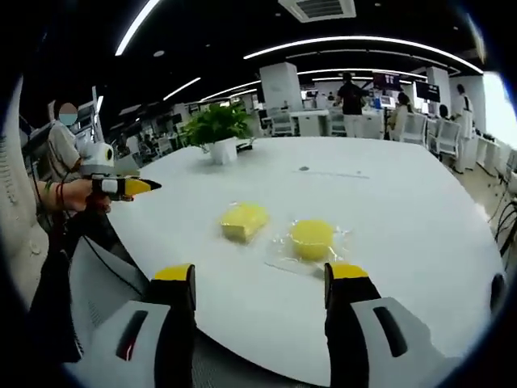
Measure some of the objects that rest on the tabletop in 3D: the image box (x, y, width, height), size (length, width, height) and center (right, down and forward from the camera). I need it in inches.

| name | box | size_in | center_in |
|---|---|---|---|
| yellow square sponge | [291, 220, 42, 41] | [2.9, 2.5, 1.5] | [3.9, 3.5, 11.7] |

